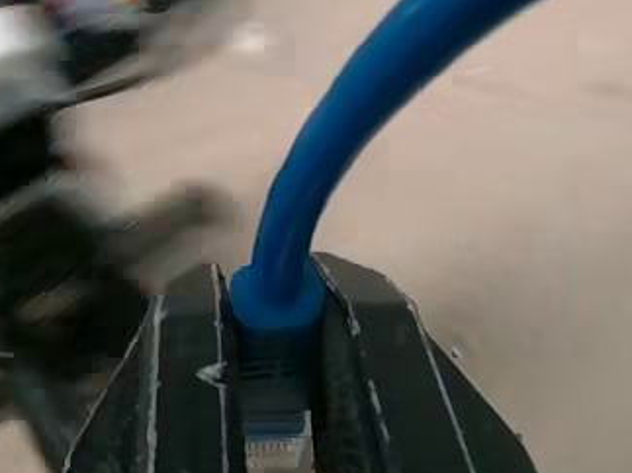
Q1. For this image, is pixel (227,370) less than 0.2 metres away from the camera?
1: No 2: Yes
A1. 2

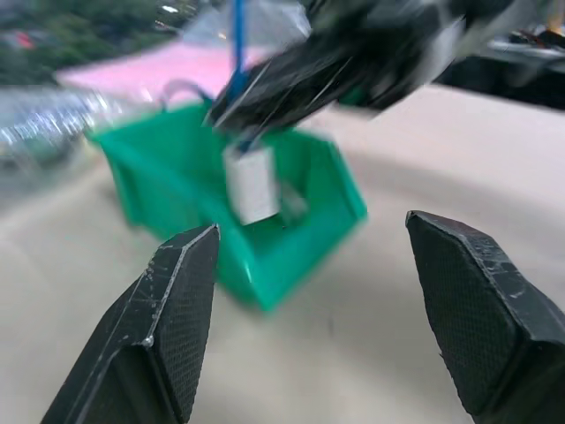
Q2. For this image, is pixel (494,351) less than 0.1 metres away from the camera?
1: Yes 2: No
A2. 1

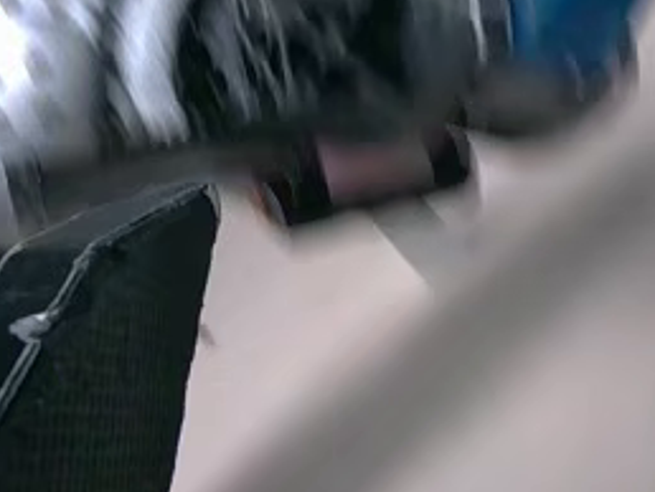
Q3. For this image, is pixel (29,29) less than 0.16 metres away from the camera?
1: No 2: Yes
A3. 1

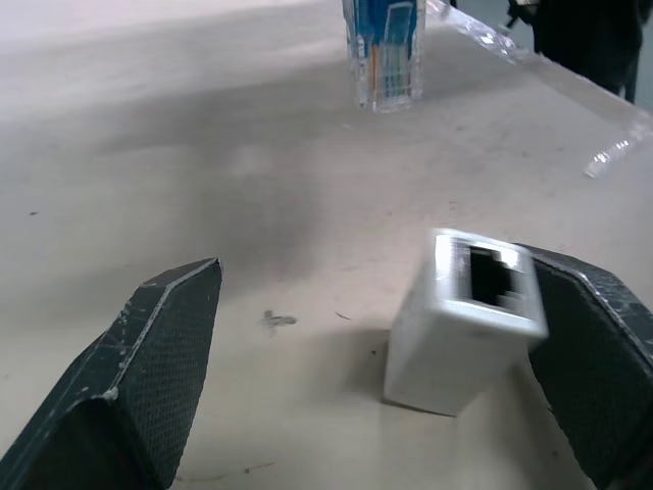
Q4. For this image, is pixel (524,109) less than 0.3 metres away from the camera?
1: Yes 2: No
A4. 1

